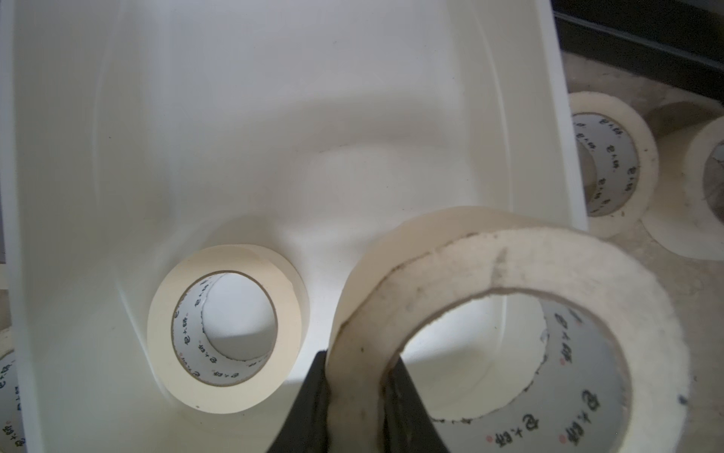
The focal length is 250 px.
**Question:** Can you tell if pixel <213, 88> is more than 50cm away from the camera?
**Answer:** No.

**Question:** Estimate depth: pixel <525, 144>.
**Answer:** Around 17.5cm.

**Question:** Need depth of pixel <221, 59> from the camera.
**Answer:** Around 24.0cm.

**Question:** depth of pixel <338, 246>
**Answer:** Around 23.3cm.

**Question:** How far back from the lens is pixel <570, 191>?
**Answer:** Around 14.8cm.

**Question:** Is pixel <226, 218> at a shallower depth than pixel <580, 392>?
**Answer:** No.

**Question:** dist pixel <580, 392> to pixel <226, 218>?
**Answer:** Around 25.4cm.

